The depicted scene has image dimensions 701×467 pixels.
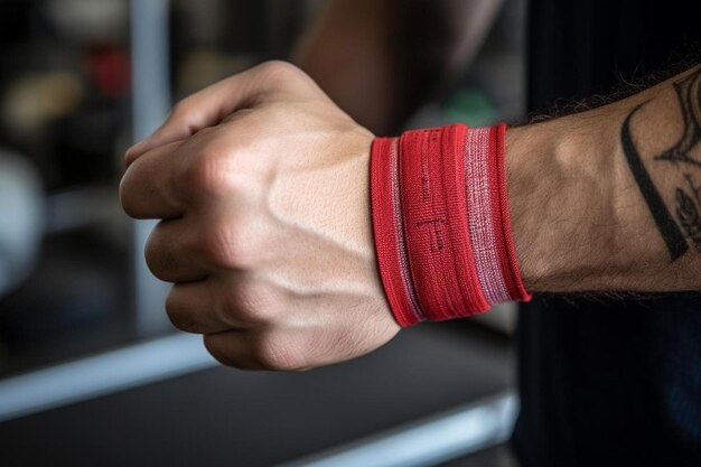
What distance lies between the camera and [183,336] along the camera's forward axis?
235 cm

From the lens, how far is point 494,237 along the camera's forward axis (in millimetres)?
600

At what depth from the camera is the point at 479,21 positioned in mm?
1019

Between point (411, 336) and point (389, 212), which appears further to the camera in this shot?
point (411, 336)

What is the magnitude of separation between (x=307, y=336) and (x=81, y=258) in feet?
7.22

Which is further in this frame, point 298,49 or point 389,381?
point 389,381

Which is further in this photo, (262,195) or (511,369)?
(511,369)

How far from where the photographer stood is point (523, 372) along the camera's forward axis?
101 centimetres

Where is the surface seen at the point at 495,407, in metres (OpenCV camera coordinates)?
(0.34, 0.40, 2.14)

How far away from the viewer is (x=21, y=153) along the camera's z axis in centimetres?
249

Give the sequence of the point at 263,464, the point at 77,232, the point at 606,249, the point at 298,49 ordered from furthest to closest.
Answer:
the point at 77,232
the point at 263,464
the point at 298,49
the point at 606,249

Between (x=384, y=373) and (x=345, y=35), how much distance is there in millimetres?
1348

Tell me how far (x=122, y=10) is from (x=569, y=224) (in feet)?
6.66

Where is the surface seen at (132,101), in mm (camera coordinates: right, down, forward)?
(-574, -348, 2441)

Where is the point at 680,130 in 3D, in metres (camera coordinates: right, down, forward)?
(0.20, -0.06, 0.57)

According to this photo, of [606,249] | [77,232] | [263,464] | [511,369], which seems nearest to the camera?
[606,249]

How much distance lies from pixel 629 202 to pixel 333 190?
19 cm

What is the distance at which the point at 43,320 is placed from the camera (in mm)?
2443

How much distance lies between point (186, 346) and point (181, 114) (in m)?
1.68

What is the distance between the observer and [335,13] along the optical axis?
3.25 feet

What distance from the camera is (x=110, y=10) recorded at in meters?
2.43

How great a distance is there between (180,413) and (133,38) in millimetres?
962

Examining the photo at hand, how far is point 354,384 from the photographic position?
7.07 ft
